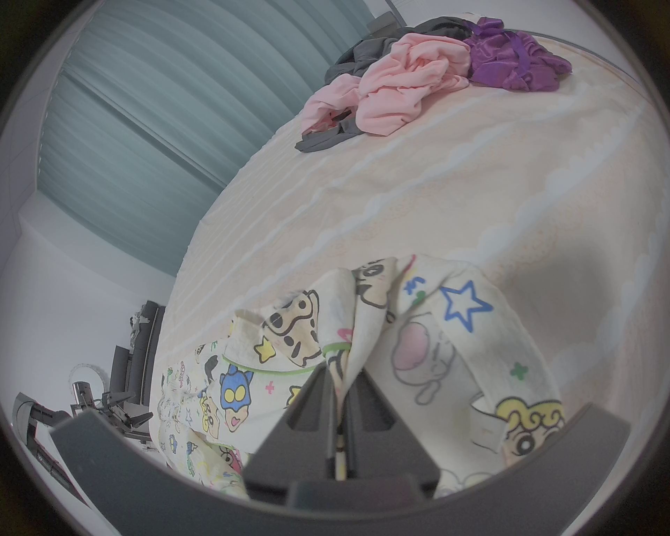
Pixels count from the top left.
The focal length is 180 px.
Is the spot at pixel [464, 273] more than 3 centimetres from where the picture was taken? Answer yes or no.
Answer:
yes
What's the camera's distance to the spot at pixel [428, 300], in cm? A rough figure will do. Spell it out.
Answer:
nine centimetres
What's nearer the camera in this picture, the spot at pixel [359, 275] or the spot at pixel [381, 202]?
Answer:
the spot at pixel [359, 275]
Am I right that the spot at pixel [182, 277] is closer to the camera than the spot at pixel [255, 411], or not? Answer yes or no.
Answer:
no
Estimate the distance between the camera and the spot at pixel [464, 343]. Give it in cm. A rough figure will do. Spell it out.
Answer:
seven centimetres
